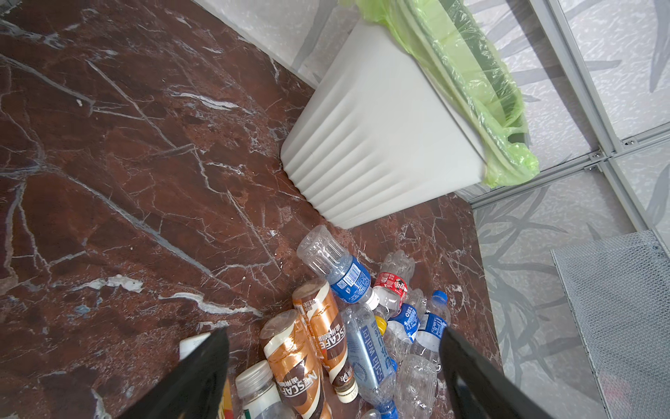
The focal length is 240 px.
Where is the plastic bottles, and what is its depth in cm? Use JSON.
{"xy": [301, 362], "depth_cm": 28.4}
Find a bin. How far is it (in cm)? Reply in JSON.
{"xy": [380, 145], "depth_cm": 27.9}
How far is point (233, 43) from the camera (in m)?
0.461
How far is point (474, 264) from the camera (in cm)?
76.6
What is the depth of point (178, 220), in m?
0.309
